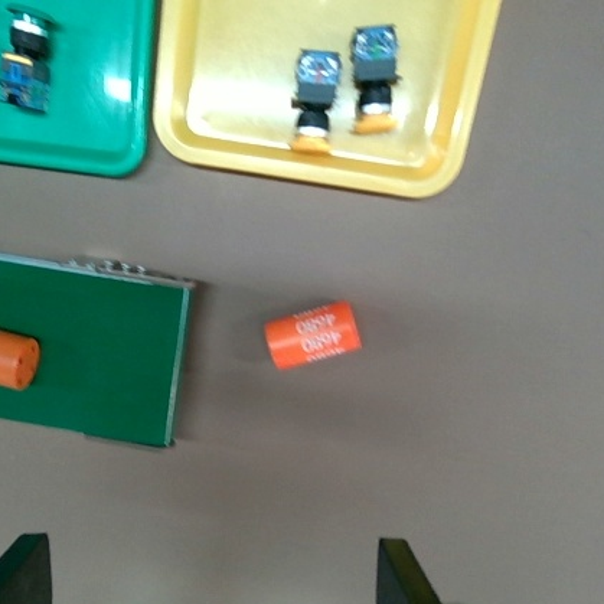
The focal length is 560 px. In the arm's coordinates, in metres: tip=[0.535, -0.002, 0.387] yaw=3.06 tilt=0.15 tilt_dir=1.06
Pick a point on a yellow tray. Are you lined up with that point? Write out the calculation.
Yellow tray: at (225, 114)
Spot straight below the gripper: (265, 309)
Gap right in the image ≈ -0.036 m
Gap up in the image ≈ 0.178 m
Image right, in the arm's axes = (cos(yaw), sin(yaw)) = (cos(3.06), sin(3.06)) = (-0.997, 0.082)
Image up, in the arm's axes = (-sin(yaw), cos(yaw)) = (-0.082, -0.997)
Move = gap right · image right + gap up · image up = -0.036 · (-0.997, 0.082) + 0.178 · (-0.082, -0.997) = (0.021, -0.180) m
New position = tip + move = (0.535, -0.002) + (0.021, -0.180) = (0.556, -0.182) m
Length of the move = √(0.021² + (-0.180)²) = 0.181 m
Lined up (within 0.02 m)? 0.181 ≥ 0.02, so no
